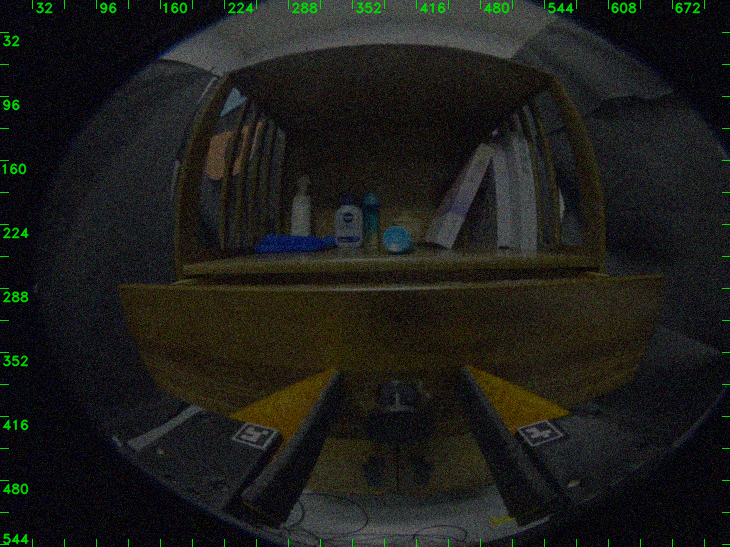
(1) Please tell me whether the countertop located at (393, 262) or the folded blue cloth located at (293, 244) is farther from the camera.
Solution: folded blue cloth
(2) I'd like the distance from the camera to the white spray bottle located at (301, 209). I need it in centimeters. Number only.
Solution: 55.2
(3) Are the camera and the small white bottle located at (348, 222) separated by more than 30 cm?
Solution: yes
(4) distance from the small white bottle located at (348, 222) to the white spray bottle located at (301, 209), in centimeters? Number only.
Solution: 12.3
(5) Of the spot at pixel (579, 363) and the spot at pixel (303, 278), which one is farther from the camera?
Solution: spot at pixel (303, 278)
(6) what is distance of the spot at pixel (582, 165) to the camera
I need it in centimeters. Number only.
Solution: 19.8
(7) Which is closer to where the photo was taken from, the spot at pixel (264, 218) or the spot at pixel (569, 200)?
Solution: spot at pixel (264, 218)
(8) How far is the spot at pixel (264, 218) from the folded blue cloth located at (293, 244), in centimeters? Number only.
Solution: 13.1
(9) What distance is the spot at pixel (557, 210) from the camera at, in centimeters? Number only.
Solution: 29.1
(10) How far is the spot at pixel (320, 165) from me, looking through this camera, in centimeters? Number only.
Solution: 57.7
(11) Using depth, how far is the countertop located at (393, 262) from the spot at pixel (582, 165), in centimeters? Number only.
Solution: 31.0
